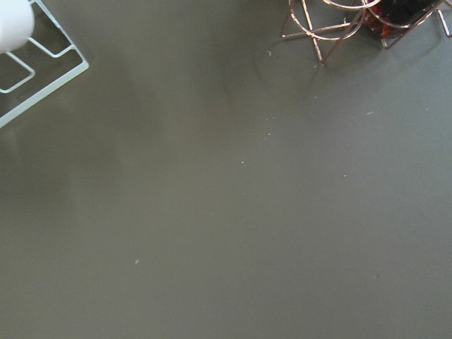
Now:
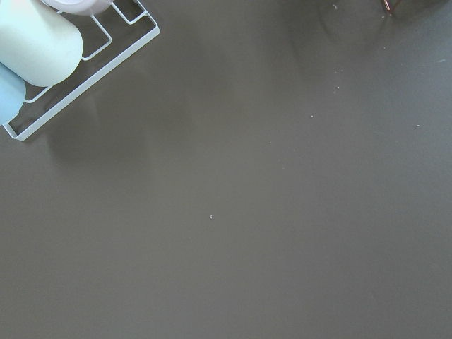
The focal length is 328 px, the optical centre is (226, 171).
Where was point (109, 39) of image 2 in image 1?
[31, 73]
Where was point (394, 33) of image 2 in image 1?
[325, 84]
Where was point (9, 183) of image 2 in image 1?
out of view
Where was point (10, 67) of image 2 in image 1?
out of view
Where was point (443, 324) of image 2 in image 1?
out of view
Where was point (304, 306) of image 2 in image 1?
out of view
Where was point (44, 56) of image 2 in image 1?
out of view
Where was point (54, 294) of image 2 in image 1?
out of view
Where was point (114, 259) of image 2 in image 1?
out of view
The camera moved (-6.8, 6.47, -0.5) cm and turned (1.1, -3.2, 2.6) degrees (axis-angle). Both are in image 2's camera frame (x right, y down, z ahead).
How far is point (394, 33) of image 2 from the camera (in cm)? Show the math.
Same point in image 1: (325, 84)
Lens distortion: small
Without the rotation = (325, 84) rotated by (-1.1, 3.2, -2.6) degrees = (341, 84)
Shift in x = 341 - 394 = -53 px
Pixels from centre = 341 - 226 = 115 px
Depth = (focal length * move right - pixels from centre * move ahead) / shift = (328 * (-6.8) - 115 * (-0.5)) / (-53) = (-2230.4 - (-57.5)) / (-53) = -2172.9 / (-53) = 41.0 cm
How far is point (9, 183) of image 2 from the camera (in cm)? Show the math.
Same point in image 1: out of view, so can't triangulate
Depth ~ 40.3 cm
